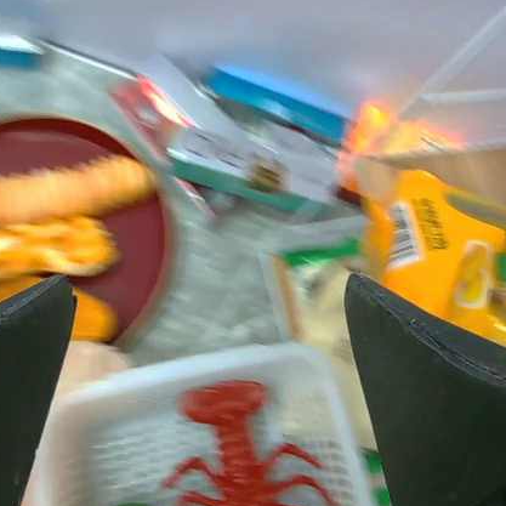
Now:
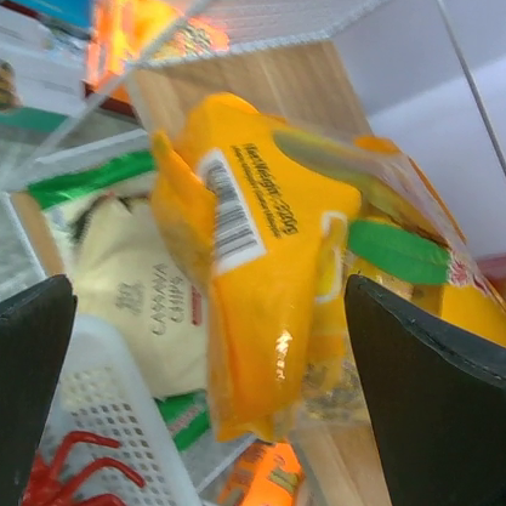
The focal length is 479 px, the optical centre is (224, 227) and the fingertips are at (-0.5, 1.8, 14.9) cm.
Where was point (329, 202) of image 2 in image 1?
[477, 235]
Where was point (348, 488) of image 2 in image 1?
out of view
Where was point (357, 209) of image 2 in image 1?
[502, 243]
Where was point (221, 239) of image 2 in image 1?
[393, 251]
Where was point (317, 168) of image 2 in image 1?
[476, 216]
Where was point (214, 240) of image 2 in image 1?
[389, 253]
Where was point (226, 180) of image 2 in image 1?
[402, 217]
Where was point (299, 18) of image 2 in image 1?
out of view
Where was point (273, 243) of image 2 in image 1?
[426, 254]
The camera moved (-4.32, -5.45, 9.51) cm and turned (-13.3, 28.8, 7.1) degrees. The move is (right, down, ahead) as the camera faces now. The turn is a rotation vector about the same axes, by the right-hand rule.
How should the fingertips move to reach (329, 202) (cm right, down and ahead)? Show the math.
Same point in image 1: (477, 235)
Lens distortion: small
Without the rotation = (477, 235) rotated by (13.3, -28.8, -7.1) degrees = (211, 111)
Shift in x = 211 − 329 = -118 px
Pixels from centre = 211 − 224 = -13 px
Depth = (focal length × move right − pixels from centre × move ahead) / shift = (479 × (-4.32) − (-13) × 9.51) / (-118) = (-2069.28 − (-123.63)) / (-118) = -1945.65 / (-118) = 16.5 cm
Right of the camera = (x − centre x) × depth / focal length = (329 − 224) × 16.5 / 479 = 3.6 cm
Down from the camera = (y − centre y) × depth / focal length = (202 − 227) × 16.5 / 479 = -0.9 cm
From the fingertips = (right, down, depth) − fingertips = (3.6, -0.9, 16.5) − (-0.5, 1.8, 14.9) = (4.1, -2.7, 1.6) cm
Between the fingers? no
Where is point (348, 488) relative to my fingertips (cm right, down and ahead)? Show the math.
Same point in image 1: out of view, so can't triangulate
Estimated depth ≈ 25.8 cm
Right of the camera ≈ 6.8 cm
Down from the camera ≈ 14.2 cm
From the fingertips = (right, down, depth) − fingertips = (6.8, 14.2, 25.8) − (-0.5, 1.8, 14.9) = (7.3, 12.4, 10.9) cm
Between the fingers? no
